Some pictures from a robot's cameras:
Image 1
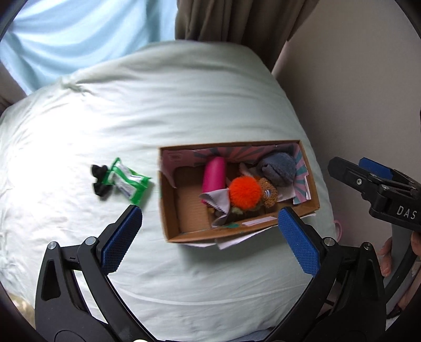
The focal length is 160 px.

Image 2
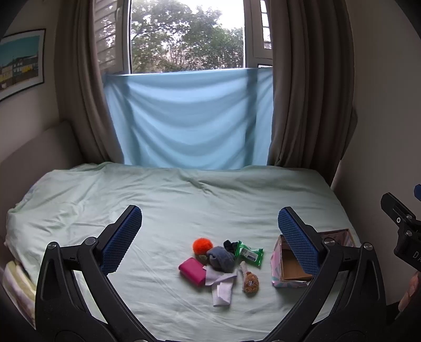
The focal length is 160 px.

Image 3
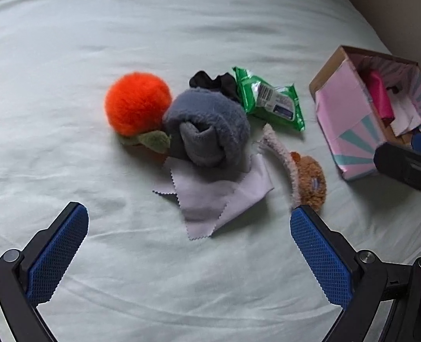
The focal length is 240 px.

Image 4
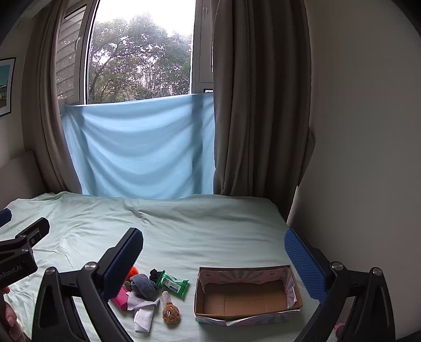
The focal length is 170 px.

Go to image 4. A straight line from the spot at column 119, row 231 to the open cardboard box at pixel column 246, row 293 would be six hundred sixty-six millimetres long.
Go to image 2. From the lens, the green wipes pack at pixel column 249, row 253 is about five hundred millimetres away.
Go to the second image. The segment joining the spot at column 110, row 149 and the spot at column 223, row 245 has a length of one thousand ninety-five millimetres.
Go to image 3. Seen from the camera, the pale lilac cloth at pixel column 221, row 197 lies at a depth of two hundred fifty-two millimetres.
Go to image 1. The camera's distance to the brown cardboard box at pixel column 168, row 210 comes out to two hundred eighty-two millimetres.
